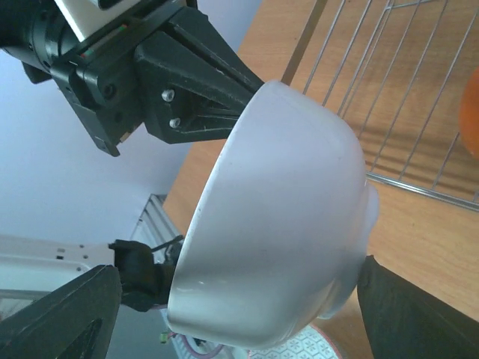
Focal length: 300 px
> Which half of the photo could you skip when looking for the part of the dish rack at <390, 63>, left or right?
left
> To slide the dish rack at <390, 63> to the nearest side edge of the photo, which way should it move, left or right?
right
